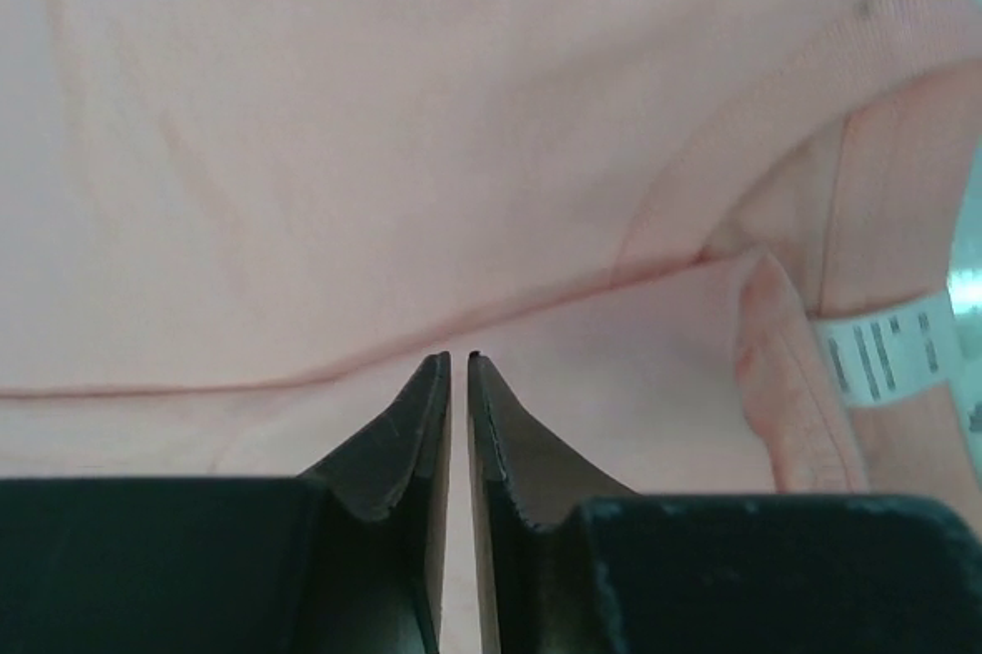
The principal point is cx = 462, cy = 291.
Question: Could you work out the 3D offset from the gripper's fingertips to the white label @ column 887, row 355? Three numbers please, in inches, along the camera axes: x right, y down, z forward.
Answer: (4.5, 0.0, 0.9)

